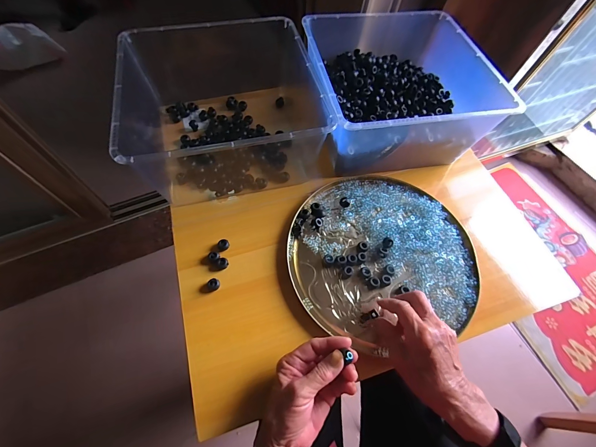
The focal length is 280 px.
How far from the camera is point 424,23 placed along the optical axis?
582 mm

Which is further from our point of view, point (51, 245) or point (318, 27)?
point (51, 245)

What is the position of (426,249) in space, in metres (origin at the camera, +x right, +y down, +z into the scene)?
(0.206, 0.042, 0.444)

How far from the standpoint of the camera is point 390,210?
478 millimetres

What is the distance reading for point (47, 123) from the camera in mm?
1389

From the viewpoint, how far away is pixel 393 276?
0.42 meters

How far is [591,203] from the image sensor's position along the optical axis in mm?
1141

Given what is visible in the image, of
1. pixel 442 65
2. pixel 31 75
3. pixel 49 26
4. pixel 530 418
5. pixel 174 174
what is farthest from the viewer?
pixel 49 26

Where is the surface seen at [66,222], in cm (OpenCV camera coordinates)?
(-73.6, -0.2, 87.9)

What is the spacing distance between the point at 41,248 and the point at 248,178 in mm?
836

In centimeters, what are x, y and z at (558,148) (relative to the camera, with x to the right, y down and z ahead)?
(113.6, -32.7, 120.7)

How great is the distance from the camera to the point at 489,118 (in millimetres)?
450

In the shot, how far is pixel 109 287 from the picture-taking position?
0.93 m

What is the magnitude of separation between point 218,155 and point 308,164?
164 millimetres

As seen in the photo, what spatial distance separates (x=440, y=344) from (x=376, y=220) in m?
0.21

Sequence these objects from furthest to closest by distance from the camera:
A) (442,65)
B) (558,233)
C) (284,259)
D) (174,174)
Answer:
(558,233) > (442,65) > (174,174) > (284,259)

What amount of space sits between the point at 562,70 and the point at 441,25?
0.46 meters

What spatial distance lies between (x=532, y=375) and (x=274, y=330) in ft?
3.12

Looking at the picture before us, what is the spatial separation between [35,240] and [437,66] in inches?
47.67

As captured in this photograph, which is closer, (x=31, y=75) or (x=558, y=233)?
(x=558, y=233)

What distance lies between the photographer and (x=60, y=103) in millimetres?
1396

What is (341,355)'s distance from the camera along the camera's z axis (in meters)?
0.31

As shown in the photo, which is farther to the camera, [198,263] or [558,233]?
[558,233]
